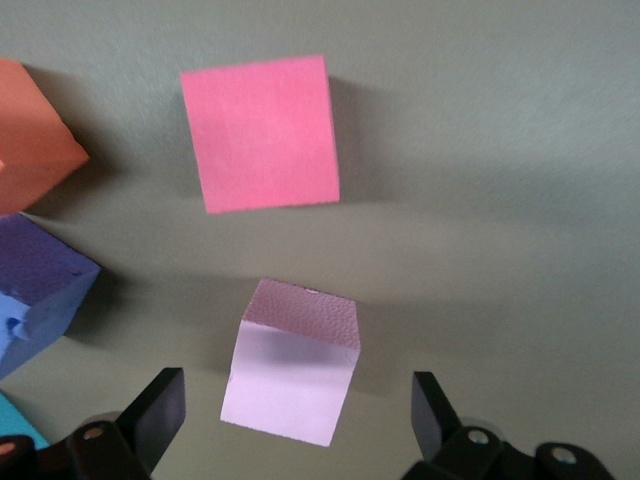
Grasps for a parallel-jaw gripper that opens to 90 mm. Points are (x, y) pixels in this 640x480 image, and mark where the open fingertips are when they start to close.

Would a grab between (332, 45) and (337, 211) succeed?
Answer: Yes

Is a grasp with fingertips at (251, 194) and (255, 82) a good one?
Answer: No

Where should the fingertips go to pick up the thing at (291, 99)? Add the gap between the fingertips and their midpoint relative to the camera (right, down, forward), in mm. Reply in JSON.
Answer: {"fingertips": [[205, 68], [340, 203]], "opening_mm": 90, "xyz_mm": [-23, -52, 188]}

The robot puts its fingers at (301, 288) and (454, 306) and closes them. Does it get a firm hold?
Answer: No

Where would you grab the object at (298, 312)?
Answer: [[223, 337], [361, 372]]

